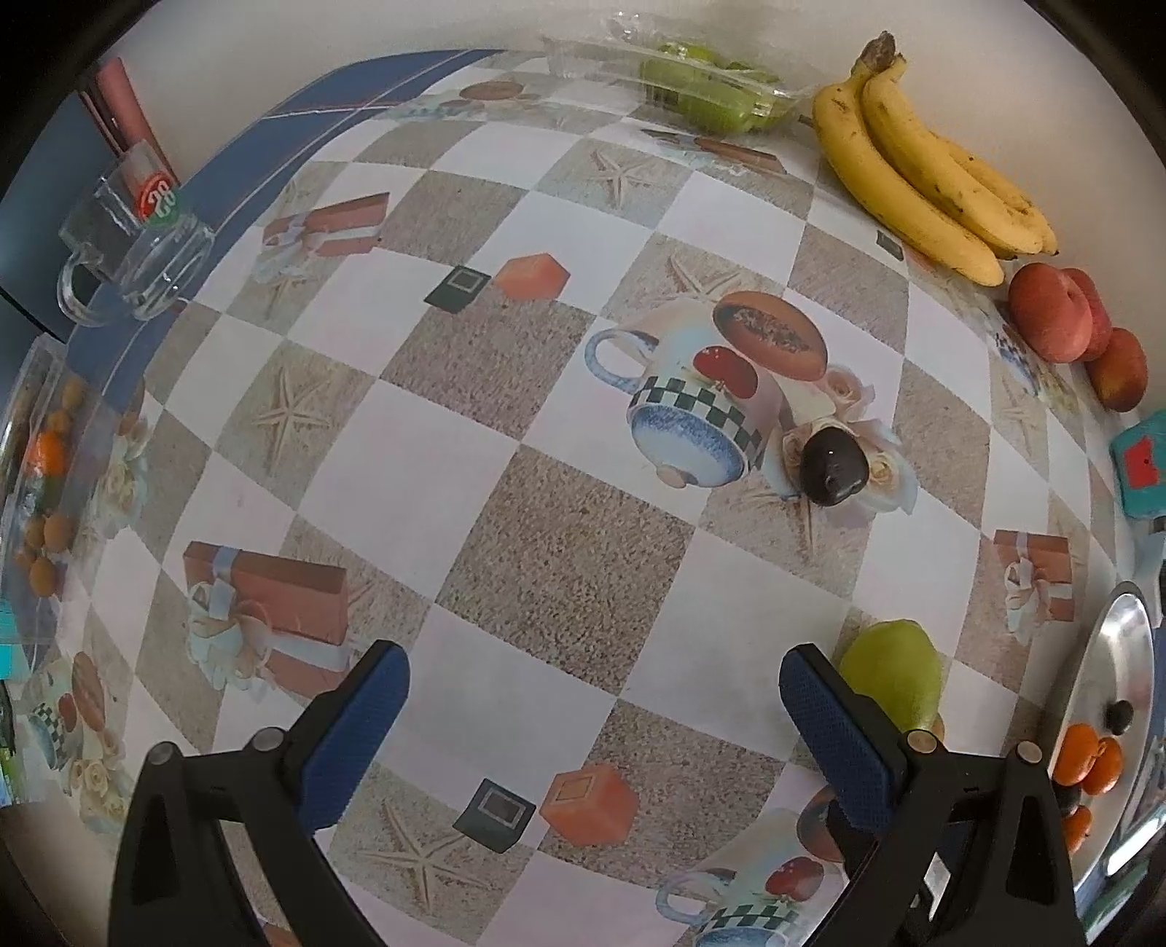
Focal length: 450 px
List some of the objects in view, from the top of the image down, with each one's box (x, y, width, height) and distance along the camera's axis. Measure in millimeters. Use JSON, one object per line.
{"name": "black olive", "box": [800, 426, 69, 80], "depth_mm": 133}
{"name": "green fruit", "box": [838, 619, 104, 112], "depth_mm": 105}

